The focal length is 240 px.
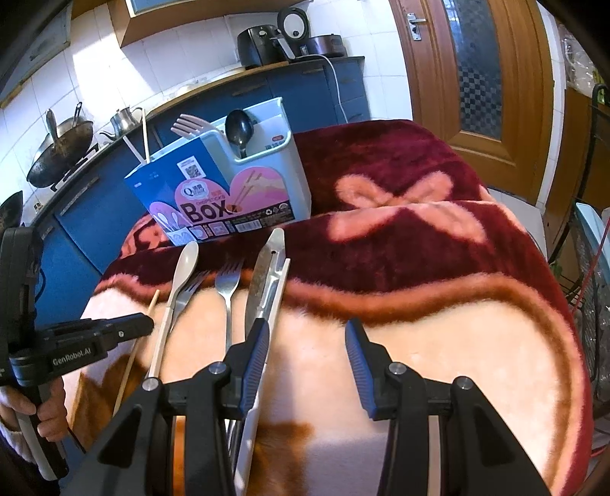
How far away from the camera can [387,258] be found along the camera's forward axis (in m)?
0.166

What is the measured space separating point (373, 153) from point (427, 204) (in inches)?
5.77

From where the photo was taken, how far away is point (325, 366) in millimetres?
126

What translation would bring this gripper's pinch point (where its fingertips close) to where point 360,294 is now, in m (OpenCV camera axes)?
(0.035, -0.017, 0.023)

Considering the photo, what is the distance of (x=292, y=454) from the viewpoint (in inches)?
3.64

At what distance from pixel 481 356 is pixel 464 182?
211mm

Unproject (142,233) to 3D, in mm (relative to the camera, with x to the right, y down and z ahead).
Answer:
(-293, -56, 342)

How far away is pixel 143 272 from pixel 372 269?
26.6 cm

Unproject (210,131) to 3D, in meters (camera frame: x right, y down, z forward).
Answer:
(-0.076, -0.106, 0.154)

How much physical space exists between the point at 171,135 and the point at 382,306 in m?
0.726

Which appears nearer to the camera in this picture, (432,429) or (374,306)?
(432,429)

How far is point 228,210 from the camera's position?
8.45 inches

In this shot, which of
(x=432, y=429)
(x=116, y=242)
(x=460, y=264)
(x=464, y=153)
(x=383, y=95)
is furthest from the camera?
(x=383, y=95)

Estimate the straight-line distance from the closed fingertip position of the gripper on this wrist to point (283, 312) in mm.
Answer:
34

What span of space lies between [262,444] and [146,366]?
0.126 metres

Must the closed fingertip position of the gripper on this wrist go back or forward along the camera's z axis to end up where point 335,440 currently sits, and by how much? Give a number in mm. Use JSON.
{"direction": "back", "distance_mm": 35}

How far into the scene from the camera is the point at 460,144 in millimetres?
1002

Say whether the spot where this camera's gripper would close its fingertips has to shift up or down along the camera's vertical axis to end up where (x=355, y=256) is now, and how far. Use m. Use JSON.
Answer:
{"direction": "up", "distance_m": 0.043}

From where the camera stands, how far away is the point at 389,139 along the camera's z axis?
0.321 metres

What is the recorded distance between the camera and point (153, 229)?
0.335 metres

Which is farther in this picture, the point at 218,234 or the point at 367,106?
the point at 367,106

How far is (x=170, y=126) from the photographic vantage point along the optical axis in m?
0.518

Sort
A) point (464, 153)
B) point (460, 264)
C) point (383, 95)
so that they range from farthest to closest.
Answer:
point (383, 95) > point (464, 153) > point (460, 264)

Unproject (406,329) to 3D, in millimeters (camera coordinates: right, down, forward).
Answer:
(60, 38, 127)

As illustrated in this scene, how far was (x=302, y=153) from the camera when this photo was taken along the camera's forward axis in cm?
35.7

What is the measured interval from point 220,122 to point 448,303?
265 mm
